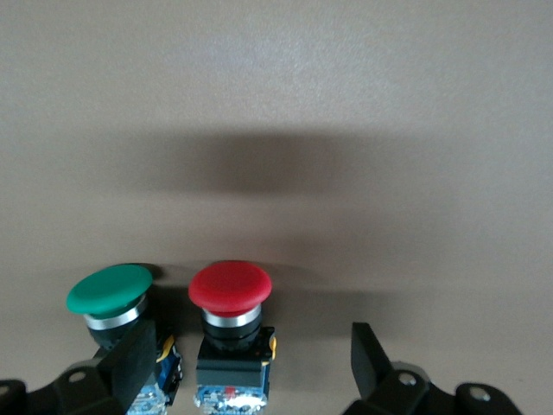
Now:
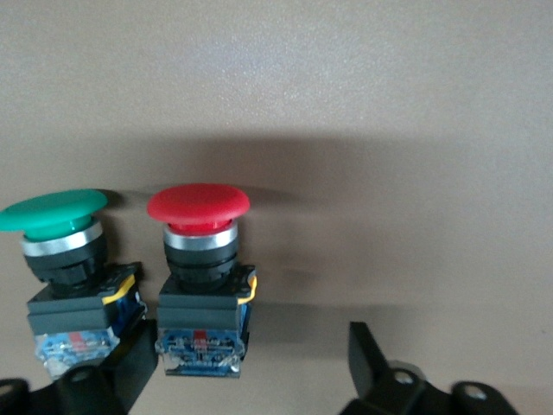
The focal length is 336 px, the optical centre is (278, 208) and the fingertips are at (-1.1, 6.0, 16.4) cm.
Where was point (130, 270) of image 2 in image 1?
[170, 331]
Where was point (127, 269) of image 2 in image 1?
[167, 330]
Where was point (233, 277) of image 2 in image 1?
[257, 340]
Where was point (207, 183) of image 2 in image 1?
[234, 261]
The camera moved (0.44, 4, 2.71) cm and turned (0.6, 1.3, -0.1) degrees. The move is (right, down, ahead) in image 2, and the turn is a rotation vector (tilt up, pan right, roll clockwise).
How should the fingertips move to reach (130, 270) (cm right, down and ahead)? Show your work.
Same point in image 1: (170, 331)
Lens distortion: small
With the camera's turn undone = (170, 331) rotated by (-0.6, -1.3, 0.1) degrees = (161, 336)
Disparity in y = 336 - 270 = 66 px
Pixels from centre = 336 - 208 = 128 px
Depth = (focal length * move down - pixels from centre * move ahead) / disparity = (336 * 4 - 128 * 2.71) / 66 = (1344 - 346.88) / 66 = 997.12 / 66 = 15.1 cm
Right of the camera = (x - centre x) * depth / focal length = (130 - 278) * 15.1 / 336 = -6.7 cm
Down from the camera = (y - centre y) * depth / focal length = (270 - 208) * 15.1 / 336 = 2.8 cm
From the fingertips = (right, down, depth) - fingertips = (-6.7, 2.8, 15.1) - (-1.1, 6.0, 16.4) = (-5.6, -3.2, -1.3) cm
Between the fingers? no
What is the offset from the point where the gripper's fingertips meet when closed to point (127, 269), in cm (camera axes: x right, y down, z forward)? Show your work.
Same point in image 1: (167, 330)
Lens distortion: small
With the camera's turn undone = (167, 330) rotated by (-0.6, -1.3, 0.1) degrees = (158, 335)
Disparity in y = 335 - 269 = 66 px
Pixels from centre = 335 - 208 = 127 px
Depth = (focal length * move down - pixels from centre * move ahead) / disparity = (336 * 4 - 127 * 2.71) / 66 = (1344 - 344.17) / 66 = 999.83 / 66 = 15.1 cm
Right of the camera = (x - centre x) * depth / focal length = (127 - 278) * 15.1 / 336 = -6.8 cm
Down from the camera = (y - centre y) * depth / focal length = (269 - 208) * 15.1 / 336 = 2.7 cm
From the fingertips = (right, down, depth) - fingertips = (-6.8, 2.7, 15.1) - (-1.1, 6.0, 16.4) = (-5.7, -3.3, -1.3) cm
Between the fingers? no
